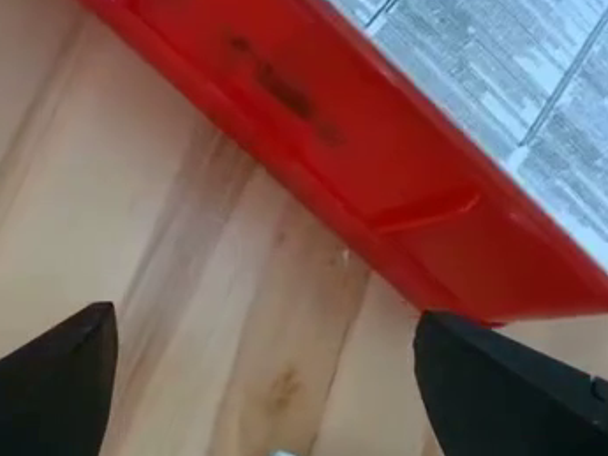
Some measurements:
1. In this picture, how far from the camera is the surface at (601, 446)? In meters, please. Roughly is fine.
The depth of the surface at (601, 446) is 0.07m.
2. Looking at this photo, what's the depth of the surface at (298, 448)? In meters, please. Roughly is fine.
The distance between the lens and the surface at (298, 448) is 0.21m.
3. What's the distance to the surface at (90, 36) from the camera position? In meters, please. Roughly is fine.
The estimated depth of the surface at (90, 36) from the camera is 0.20m.
